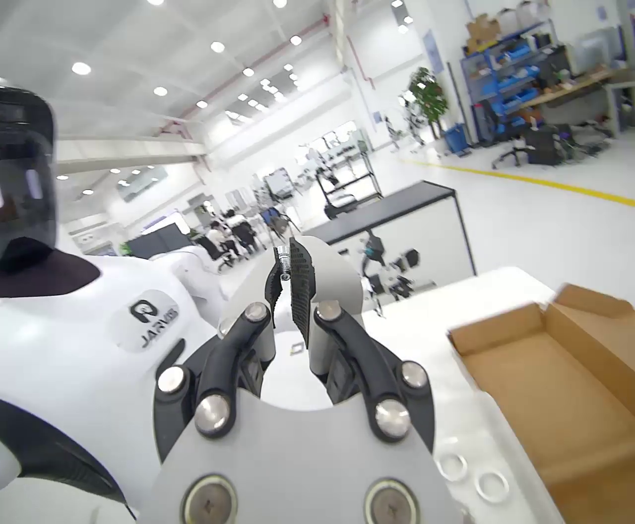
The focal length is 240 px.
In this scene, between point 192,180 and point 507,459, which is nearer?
point 507,459

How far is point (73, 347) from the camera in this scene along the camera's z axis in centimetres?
24.0

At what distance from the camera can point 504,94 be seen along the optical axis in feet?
12.249

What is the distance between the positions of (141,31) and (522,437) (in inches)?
231.60

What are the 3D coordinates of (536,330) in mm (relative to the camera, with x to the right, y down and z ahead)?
(540, 182, 517)

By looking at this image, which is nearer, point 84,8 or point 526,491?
point 526,491

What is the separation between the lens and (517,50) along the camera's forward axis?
3507 mm

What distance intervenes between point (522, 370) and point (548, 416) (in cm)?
10.0

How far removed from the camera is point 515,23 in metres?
3.442

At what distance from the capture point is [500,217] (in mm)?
2266

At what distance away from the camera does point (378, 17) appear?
549.4 cm

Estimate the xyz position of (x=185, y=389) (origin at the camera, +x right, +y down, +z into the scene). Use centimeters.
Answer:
(-3.4, 3.9, 6.7)

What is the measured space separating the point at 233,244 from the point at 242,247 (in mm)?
250

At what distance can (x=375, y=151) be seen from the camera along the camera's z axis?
674.0cm

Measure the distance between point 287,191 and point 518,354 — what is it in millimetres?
6305

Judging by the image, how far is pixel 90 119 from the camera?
470.8 centimetres

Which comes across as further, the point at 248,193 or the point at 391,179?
the point at 248,193
